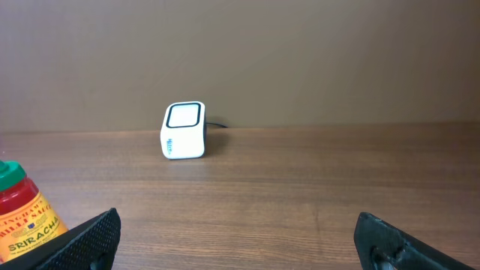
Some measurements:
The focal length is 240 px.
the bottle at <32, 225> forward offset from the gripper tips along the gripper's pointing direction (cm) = 9.7
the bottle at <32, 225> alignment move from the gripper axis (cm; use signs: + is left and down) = [19.3, 10.1]
